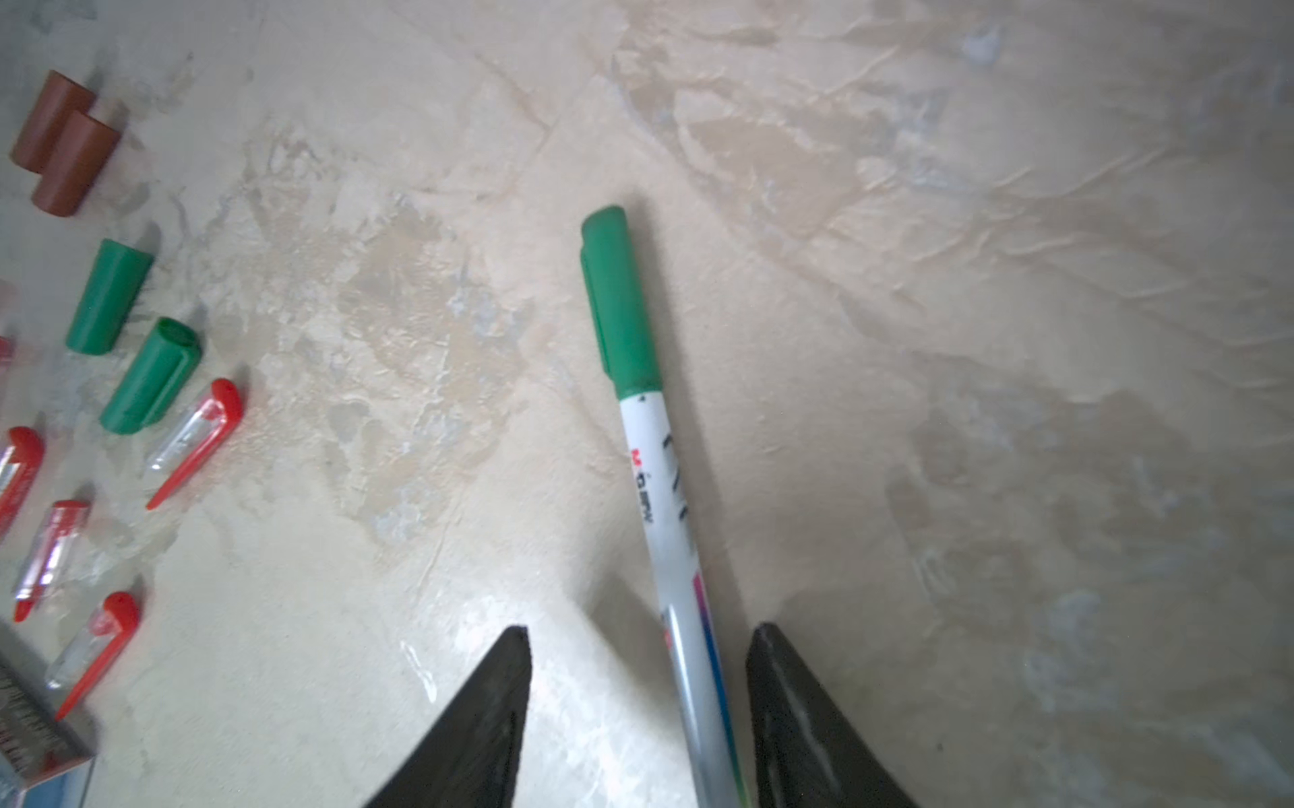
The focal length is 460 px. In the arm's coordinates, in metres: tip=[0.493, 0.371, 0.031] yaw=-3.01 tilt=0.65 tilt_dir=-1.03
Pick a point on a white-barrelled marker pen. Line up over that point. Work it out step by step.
White-barrelled marker pen: pixel (663, 491)
Spot straight below the gripper: (649, 635)
Gap right in the image ≈ 0.006 m
Gap up in the image ≈ 0.031 m
Image right, in the arm's axes = (cos(yaw), sin(yaw)) = (cos(-3.01), sin(-3.01)) = (-0.991, -0.131)
Image up, in the arm's axes = (-sin(yaw), cos(yaw)) = (0.131, -0.991)
Move = gap right × image right + gap up × image up = 0.006 × (-0.991, -0.131) + 0.031 × (0.131, -0.991) = (-0.002, -0.032) m
Goal = tip + move = (0.493, 0.371) + (-0.002, -0.032) = (0.491, 0.339) m
Length of the move = √((-0.002)² + (-0.032)²) = 0.032 m
Already lined up (within 0.02 m)? 0.032 ≥ 0.02, so no
